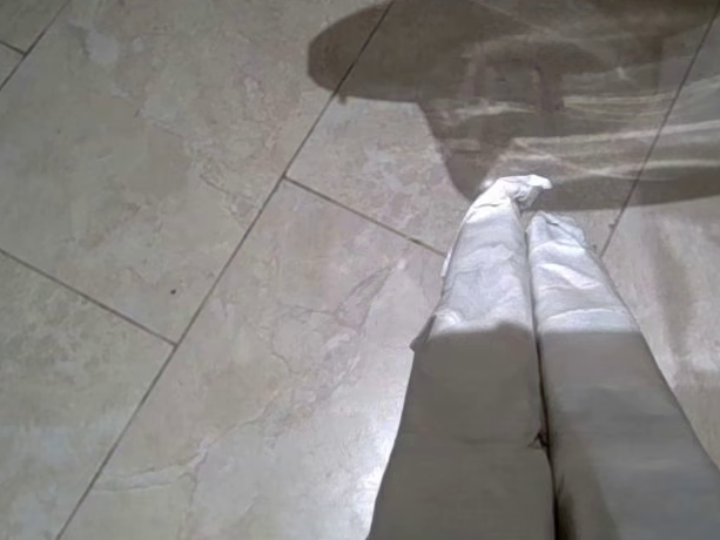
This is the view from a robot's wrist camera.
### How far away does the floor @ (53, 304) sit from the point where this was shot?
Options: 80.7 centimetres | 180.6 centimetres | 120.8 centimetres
80.7 centimetres

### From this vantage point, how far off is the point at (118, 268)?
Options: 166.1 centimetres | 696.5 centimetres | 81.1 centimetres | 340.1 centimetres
81.1 centimetres

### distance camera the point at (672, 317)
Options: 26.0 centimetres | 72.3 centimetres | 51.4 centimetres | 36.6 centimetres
72.3 centimetres

